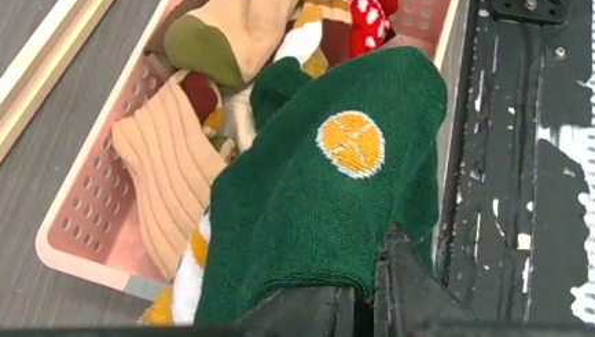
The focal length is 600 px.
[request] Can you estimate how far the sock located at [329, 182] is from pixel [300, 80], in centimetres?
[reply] 26.0
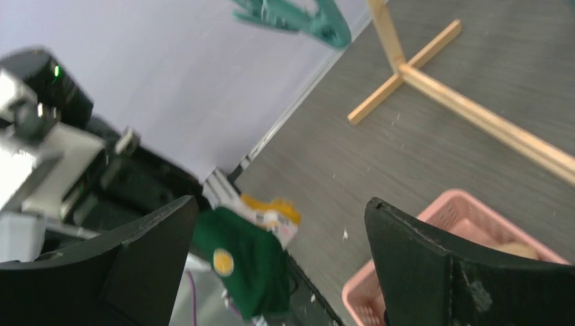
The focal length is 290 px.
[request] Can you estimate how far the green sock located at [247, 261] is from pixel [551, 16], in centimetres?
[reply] 62.1
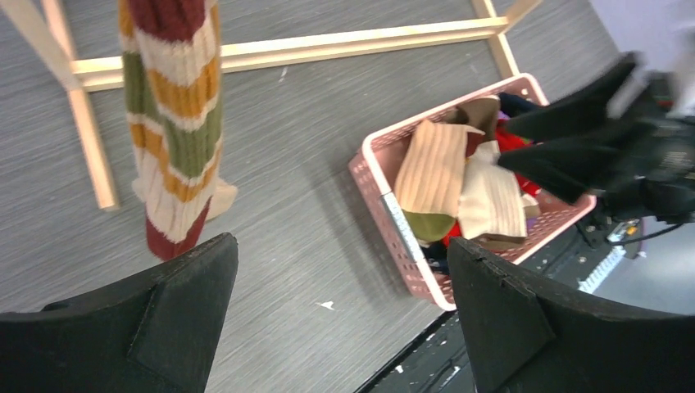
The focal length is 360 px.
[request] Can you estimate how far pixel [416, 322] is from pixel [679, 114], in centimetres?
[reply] 32.8
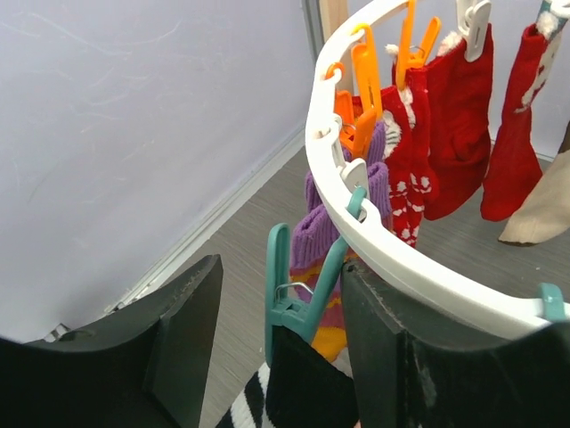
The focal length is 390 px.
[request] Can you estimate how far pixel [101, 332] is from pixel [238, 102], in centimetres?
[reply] 69.9
